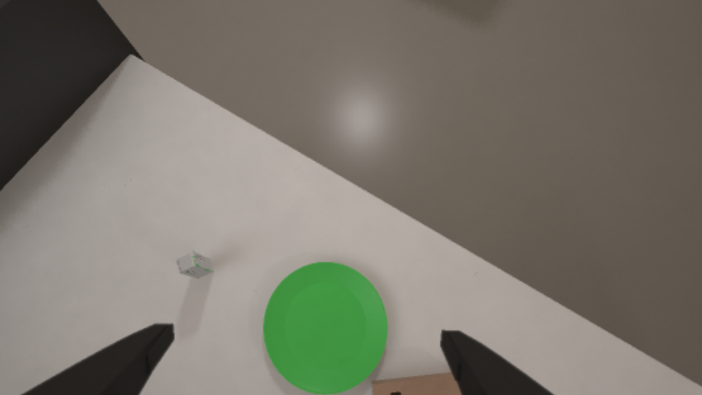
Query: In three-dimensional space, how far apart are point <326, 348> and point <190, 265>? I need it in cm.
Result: 17.7
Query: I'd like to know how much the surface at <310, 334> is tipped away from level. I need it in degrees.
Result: 0
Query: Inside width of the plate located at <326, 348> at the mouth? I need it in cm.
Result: 13.7
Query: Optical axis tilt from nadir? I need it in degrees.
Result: 18
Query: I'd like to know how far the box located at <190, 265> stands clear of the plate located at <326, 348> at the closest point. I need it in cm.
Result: 7.9
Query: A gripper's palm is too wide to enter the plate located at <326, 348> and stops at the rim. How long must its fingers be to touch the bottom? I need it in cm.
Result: 0.9
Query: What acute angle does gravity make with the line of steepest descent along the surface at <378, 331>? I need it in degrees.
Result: 68
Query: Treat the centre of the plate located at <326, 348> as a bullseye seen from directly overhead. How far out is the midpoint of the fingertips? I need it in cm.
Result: 1.0
